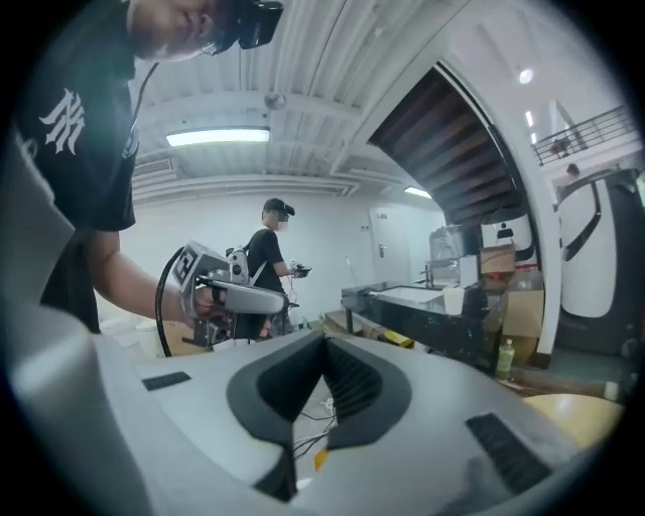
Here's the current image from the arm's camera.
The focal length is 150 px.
pixel column 310, row 159 compared to pixel column 382, row 126, nearer ... pixel column 382, row 126
distance from camera to pixel column 236, row 234 ... 7.9 feet
distance from camera to pixel column 379, row 229 ... 10.5 feet
pixel column 270, row 310 z-depth ... 0.6 feet
